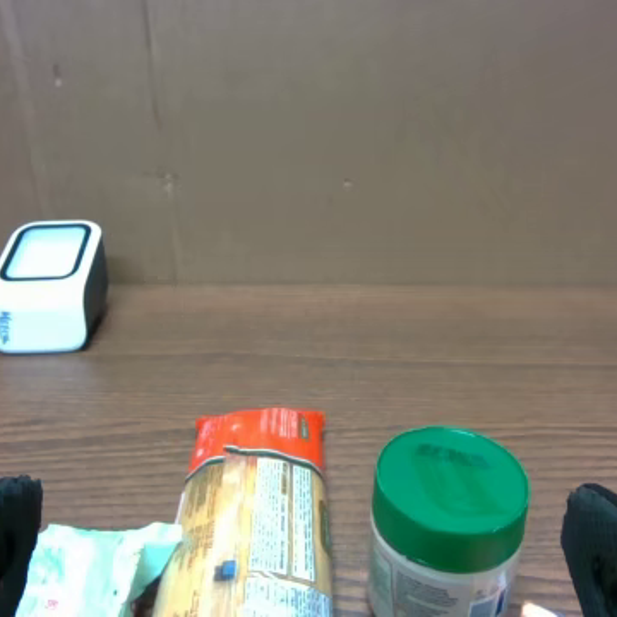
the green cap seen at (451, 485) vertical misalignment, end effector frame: Down: 9.6 centimetres.
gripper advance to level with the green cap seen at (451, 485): 11.1 centimetres.
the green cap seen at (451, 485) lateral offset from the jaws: Right: 6.3 centimetres.
